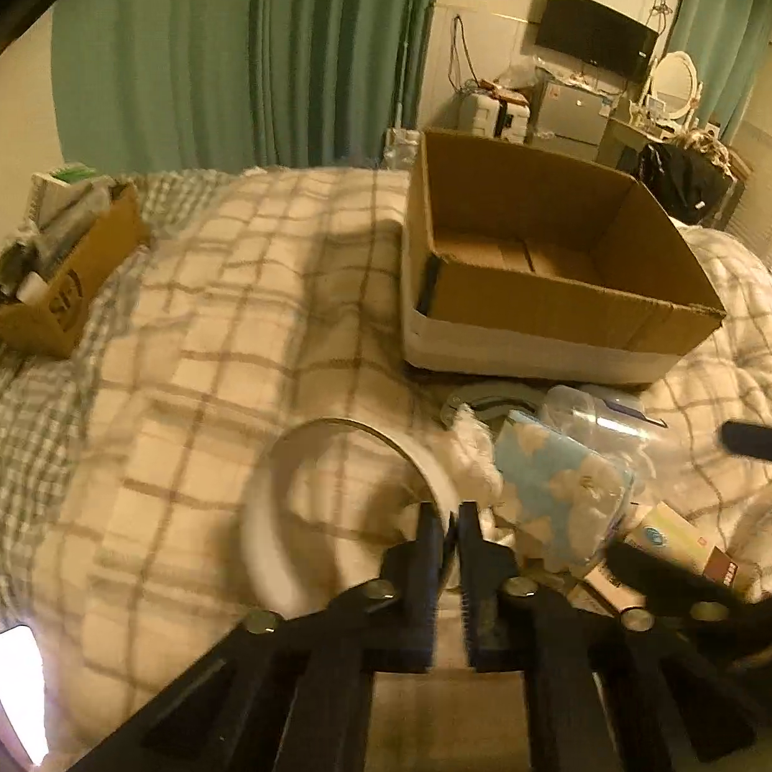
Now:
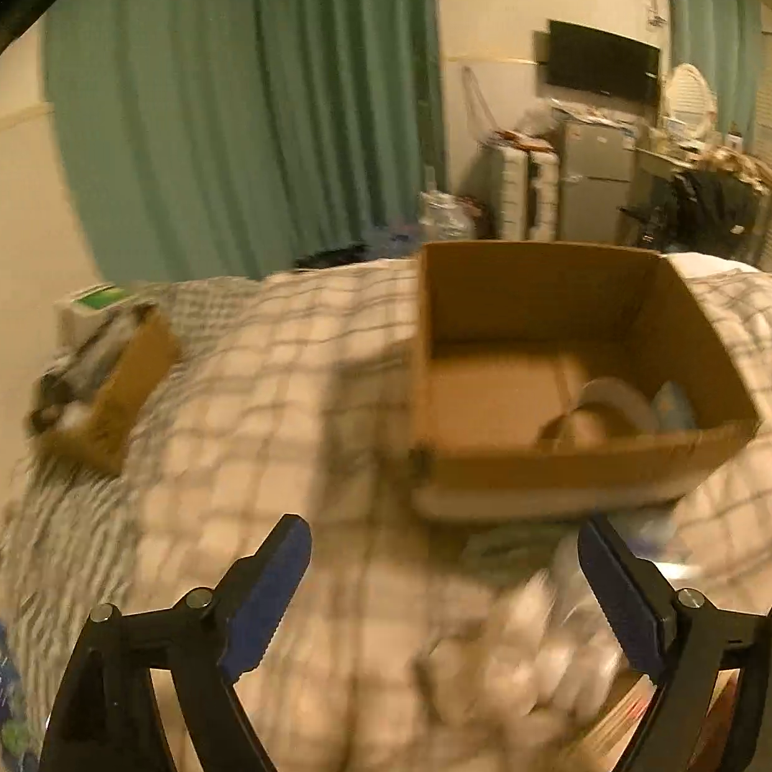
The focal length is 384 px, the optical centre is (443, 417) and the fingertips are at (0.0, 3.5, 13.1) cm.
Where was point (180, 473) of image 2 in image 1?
[148, 322]
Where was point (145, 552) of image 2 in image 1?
[99, 409]
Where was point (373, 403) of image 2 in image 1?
[358, 265]
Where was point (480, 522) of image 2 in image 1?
[465, 371]
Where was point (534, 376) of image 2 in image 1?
[509, 264]
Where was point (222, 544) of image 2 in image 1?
[194, 383]
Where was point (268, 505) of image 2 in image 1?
[246, 346]
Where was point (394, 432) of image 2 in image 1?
[378, 291]
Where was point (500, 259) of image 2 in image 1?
[493, 156]
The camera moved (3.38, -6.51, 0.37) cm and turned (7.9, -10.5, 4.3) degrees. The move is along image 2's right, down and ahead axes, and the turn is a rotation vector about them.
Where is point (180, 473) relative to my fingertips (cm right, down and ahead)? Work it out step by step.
Same point in image 1: (148, 322)
Lens distortion: too large to triangulate
Depth by eye ≈ 24.8 cm
Right of the camera ≈ -20.7 cm
Down from the camera ≈ 4.4 cm
From the fingertips = (right, down, depth) - fingertips = (-20.7, 4.4, 24.8) - (0.0, 3.5, 13.1) = (-20.7, 0.9, 11.7) cm
Is that point where the fingertips would close? no
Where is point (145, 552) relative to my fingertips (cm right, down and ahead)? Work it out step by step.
Same point in image 1: (99, 409)
Lens distortion: too large to triangulate
Depth by eye ≈ 20.7 cm
Right of the camera ≈ -22.2 cm
Down from the camera ≈ 10.0 cm
From the fingertips = (right, down, depth) - fingertips = (-22.2, 10.0, 20.7) - (0.0, 3.5, 13.1) = (-22.2, 6.5, 7.6) cm
Is that point where the fingertips would close? no
